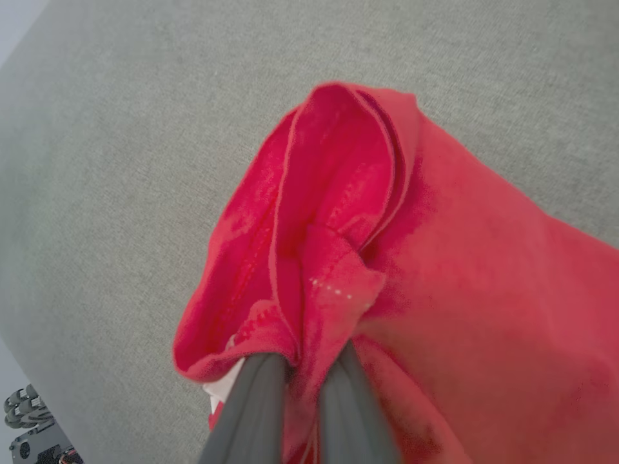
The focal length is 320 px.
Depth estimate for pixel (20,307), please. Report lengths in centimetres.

25.3cm, roughly.

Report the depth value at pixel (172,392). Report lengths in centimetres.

The camera is 18.0cm from pixel (172,392).

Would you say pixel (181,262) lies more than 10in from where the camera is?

No.

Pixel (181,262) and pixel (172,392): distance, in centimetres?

Best guess: 8.0cm.

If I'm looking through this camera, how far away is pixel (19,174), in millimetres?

It's roughly 311mm from the lens.

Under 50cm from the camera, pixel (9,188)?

Yes.

